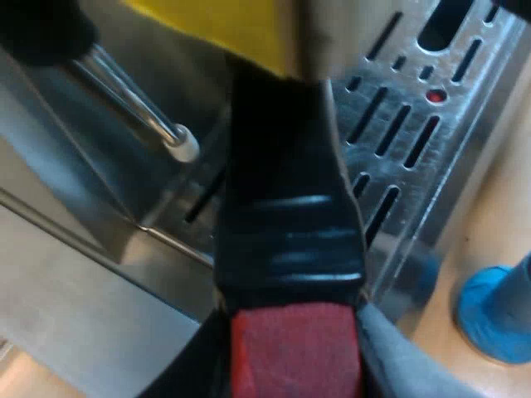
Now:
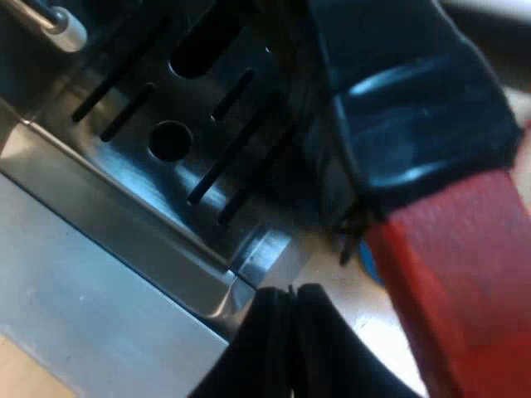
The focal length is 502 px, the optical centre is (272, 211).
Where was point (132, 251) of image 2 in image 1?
hidden
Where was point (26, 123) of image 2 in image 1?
[144, 229]
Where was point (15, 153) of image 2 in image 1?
[135, 259]
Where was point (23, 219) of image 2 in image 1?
[147, 317]
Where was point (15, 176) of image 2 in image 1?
[136, 278]
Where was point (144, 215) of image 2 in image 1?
hidden
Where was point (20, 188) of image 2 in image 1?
[141, 289]
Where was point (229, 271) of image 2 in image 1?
hidden
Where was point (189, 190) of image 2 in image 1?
hidden
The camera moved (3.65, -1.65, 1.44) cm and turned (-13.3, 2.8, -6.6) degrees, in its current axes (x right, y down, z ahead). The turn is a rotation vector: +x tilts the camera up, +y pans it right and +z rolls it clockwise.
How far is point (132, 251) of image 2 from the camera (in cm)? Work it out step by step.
Match in image 1: hidden, so can't triangulate
Depth by eye ≈ 21.4 cm
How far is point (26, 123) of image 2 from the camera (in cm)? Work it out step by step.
Match in image 1: (144, 229)
Lens distortion: small
Without the rotation = (144, 229) rotated by (13.3, -2.8, 6.6) degrees = (120, 94)
Shift in x = 120 - 26 = 94 px
Pixels from centre = 120 - 272 = -152 px
Depth = (focal length · move right - pixels from centre · move ahead) / shift = (502 · 3.65 - (-152) · 1.44) / 94 = (1832.3 - (-218.88)) / 94 = 2051.18 / 94 = 21.8 cm
